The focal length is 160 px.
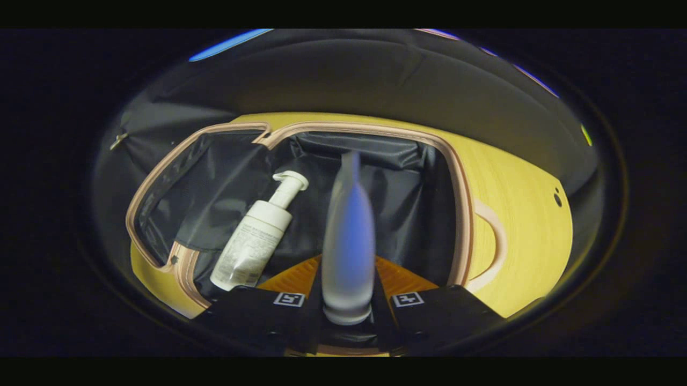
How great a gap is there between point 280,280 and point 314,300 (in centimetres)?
3.4

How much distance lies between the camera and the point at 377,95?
23.4cm

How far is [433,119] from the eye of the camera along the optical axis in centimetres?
24.8

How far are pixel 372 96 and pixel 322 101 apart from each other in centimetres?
12.3

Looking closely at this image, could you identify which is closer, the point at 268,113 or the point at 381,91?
the point at 381,91

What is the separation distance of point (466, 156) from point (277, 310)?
0.373 metres

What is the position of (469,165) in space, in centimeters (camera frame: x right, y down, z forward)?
(24.2, -8.7, 22.6)

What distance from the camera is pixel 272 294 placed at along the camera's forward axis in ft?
0.222

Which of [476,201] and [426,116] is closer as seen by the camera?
[476,201]

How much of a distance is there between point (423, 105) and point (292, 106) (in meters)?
0.324

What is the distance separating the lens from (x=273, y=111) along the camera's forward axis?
1.190ft

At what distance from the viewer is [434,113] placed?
0.226m

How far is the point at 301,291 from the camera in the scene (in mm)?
80

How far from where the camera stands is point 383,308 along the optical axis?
0.063 m

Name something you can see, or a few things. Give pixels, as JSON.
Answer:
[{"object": "blue bottle", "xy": [348, 241]}, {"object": "white pump bottle", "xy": [257, 236]}, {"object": "open suitcase", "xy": [461, 214]}]

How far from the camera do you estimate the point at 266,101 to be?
0.319 metres

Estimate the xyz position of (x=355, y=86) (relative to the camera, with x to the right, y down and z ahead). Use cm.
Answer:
(2.1, -26.1, 22.1)

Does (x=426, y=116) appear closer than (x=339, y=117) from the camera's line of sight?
Yes
